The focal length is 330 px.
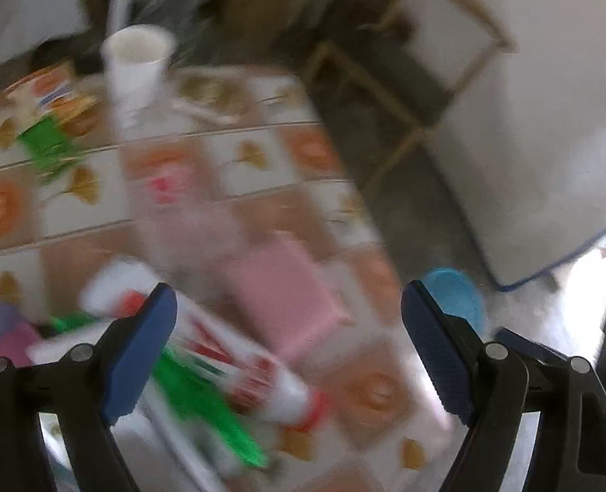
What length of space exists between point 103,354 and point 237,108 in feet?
1.305

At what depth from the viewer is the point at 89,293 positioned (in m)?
0.185

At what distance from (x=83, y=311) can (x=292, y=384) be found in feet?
0.597

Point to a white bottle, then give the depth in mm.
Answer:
[234,374], 210 mm

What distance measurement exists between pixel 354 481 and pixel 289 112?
0.468 metres

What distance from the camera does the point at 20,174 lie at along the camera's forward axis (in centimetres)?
24.1

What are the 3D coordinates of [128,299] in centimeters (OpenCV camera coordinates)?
(-11.4, 3.8, 19.3)

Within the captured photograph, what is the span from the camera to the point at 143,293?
20.2 cm

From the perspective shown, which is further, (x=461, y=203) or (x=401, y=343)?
(x=461, y=203)

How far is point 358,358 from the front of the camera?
1.050 feet

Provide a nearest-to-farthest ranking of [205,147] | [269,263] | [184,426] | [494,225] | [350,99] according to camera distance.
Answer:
[184,426]
[269,263]
[205,147]
[494,225]
[350,99]

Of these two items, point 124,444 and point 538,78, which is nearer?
point 124,444

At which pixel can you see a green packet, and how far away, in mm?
(48, 140), 247 mm

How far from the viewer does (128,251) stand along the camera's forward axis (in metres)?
0.271

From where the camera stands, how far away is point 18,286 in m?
0.207

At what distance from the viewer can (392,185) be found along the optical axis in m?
1.239

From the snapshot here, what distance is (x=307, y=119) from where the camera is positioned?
45.6cm

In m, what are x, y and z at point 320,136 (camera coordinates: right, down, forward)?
(0.026, -0.157, 0.452)

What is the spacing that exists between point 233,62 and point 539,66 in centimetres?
126.7

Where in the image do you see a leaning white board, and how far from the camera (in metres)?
(555,102), 0.886 metres
